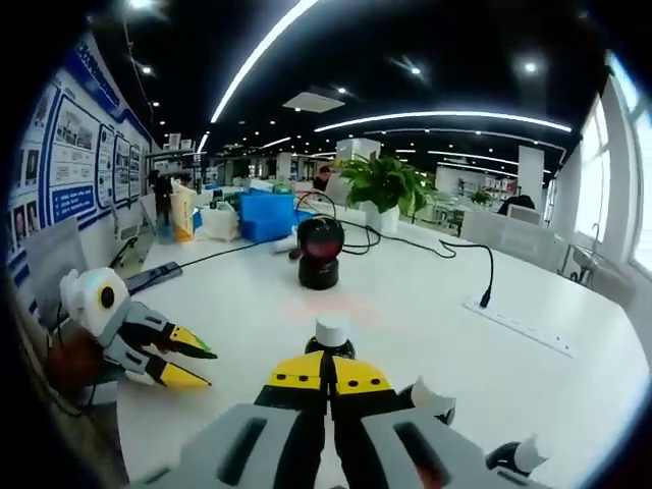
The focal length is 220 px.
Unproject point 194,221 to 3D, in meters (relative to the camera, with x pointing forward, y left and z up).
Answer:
(0.613, 0.483, 0.102)

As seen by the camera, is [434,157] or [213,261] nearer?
[213,261]

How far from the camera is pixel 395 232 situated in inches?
34.49

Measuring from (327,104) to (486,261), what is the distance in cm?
406.3

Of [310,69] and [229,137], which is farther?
[229,137]

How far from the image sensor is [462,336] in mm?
284

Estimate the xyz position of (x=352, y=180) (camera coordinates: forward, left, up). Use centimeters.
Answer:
(78.1, -6.3, 26.6)

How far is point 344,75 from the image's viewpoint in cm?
257.5

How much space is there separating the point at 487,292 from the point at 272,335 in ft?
1.304

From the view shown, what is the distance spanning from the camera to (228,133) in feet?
16.224

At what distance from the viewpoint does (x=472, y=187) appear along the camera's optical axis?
4413mm

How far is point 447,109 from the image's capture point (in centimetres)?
288.0

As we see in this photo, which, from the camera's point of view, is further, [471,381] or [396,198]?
[396,198]

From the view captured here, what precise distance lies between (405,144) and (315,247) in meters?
5.633

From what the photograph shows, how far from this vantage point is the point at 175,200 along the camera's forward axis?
52.4 cm

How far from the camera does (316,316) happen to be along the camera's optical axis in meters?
0.329

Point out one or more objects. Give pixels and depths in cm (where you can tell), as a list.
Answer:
- potted plant [386,183]: 73.8 cm
- white-capped bottle [331,337]: 17.1 cm
- power strip [520,324]
- red light [318,250]: 38.9 cm

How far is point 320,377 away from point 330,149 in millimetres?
5892
